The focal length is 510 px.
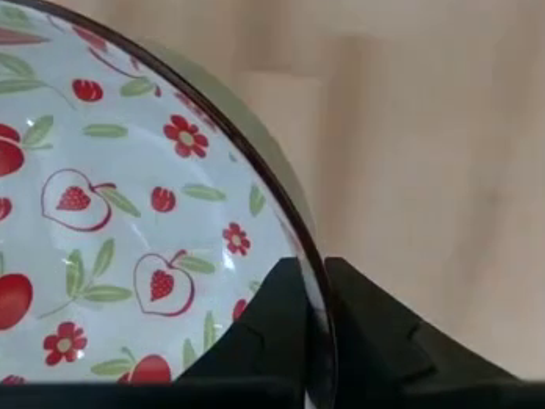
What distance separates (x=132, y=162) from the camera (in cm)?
13.3

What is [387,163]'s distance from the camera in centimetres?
27.5

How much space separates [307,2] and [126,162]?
0.551ft

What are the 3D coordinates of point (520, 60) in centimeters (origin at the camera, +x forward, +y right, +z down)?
(23.8, 11.8, -6.8)

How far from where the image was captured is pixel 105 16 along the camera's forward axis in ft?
0.984

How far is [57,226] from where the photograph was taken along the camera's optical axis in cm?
14.4

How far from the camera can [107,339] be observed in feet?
0.478

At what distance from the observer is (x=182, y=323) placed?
14.2 cm

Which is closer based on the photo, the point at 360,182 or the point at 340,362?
the point at 340,362

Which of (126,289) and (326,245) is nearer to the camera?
(126,289)

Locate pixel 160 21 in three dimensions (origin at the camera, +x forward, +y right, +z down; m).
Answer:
(0.290, -0.065, -0.106)

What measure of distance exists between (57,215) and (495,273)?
229mm

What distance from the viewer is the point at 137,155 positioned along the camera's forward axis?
13.1 centimetres

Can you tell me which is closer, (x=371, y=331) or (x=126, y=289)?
(x=371, y=331)

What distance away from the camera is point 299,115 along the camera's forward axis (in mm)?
282

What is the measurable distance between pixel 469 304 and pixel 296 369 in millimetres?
250

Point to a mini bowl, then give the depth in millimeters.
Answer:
[33,209], 143 millimeters

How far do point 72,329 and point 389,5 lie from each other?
0.205m
